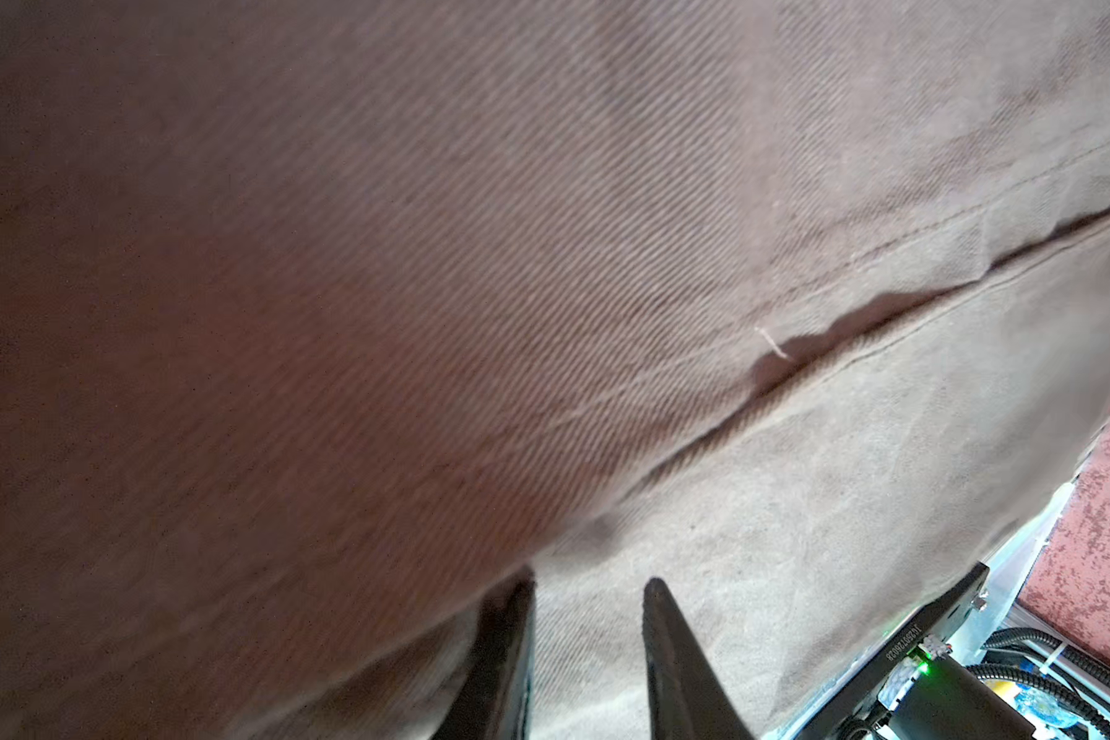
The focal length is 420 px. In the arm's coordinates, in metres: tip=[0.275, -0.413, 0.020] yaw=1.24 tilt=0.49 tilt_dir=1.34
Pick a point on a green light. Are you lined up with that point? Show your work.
Green light: pixel (923, 667)
Going straight down, the gripper lands at: (571, 579)
Gap right in the image ≈ 0.240 m
Gap up in the image ≈ -0.190 m
Image right, in the arm's axes = (cos(yaw), sin(yaw)) = (cos(1.24), sin(1.24)) = (0.325, 0.946)
Image up, in the arm's axes = (-sin(yaw), cos(yaw)) = (-0.946, 0.325)
Move = gap right × image right + gap up × image up = 0.240 × (0.325, 0.946) + (-0.190) × (-0.946, 0.325) = (0.258, 0.165) m
Target = tip + move = (0.275, -0.413) + (0.258, 0.165) = (0.533, -0.248) m
Length of the move = √(0.258² + 0.165²) = 0.306 m
Lined up (within 0.02 m)? 0.306 ≥ 0.02, so no
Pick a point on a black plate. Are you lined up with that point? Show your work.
Black plate: pixel (933, 613)
Going straight down, the gripper lands at: (571, 579)
Gap right in the image ≈ 0.275 m
Gap up in the image ≈ -0.181 m
Image right, in the arm's axes = (cos(yaw), sin(yaw)) = (cos(1.24), sin(1.24)) = (0.325, 0.946)
Image up, in the arm's axes = (-sin(yaw), cos(yaw)) = (-0.946, 0.325)
Move = gap right × image right + gap up × image up = 0.275 × (0.325, 0.946) + (-0.181) × (-0.946, 0.325) = (0.261, 0.201) m
Target = tip + move = (0.275, -0.413) + (0.261, 0.201) = (0.536, -0.212) m
Length of the move = √(0.261² + 0.201²) = 0.329 m
Lined up (within 0.02 m)? 0.329 ≥ 0.02, so no
